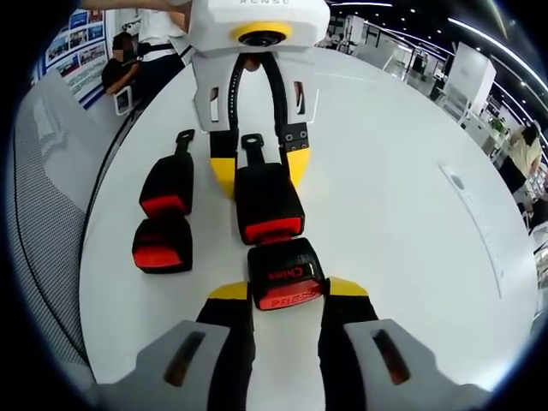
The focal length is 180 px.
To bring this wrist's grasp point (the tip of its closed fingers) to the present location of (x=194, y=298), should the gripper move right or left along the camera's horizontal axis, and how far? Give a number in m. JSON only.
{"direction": "left", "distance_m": 0.070}

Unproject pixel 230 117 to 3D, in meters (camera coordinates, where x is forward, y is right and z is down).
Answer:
(0.126, -0.038, -0.067)

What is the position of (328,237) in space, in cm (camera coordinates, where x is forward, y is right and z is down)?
(15.4, 4.2, 2.9)

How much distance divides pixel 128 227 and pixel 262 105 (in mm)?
277

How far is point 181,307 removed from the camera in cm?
10.8

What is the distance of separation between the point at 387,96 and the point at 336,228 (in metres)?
0.497

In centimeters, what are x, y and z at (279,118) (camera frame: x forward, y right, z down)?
(13.6, -0.1, -6.9)

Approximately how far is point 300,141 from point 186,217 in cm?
12.5

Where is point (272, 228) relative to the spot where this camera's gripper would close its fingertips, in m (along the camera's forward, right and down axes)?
(0.008, -0.010, -0.044)

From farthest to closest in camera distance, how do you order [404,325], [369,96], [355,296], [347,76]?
[347,76] > [369,96] > [404,325] > [355,296]

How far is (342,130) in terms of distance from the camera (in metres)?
0.260

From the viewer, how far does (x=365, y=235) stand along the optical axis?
0.513 ft

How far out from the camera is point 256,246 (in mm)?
140

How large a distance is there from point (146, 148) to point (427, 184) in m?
0.439

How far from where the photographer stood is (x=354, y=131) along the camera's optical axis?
0.264 m

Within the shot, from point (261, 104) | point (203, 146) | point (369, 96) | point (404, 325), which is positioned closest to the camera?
point (404, 325)

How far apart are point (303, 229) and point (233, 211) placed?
0.066 metres

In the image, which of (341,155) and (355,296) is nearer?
(355,296)

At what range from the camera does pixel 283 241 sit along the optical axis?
5.26 inches

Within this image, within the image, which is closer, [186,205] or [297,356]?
[297,356]

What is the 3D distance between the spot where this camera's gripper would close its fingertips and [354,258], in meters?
0.064

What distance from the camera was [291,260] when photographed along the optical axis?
0.120 meters

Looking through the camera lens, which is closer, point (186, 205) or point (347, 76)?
point (186, 205)

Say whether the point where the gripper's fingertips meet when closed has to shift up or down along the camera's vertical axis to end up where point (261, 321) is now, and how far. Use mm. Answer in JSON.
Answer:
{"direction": "down", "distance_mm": 22}

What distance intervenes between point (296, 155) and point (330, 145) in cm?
10.2

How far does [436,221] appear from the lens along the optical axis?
0.171 m

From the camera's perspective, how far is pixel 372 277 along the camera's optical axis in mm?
132
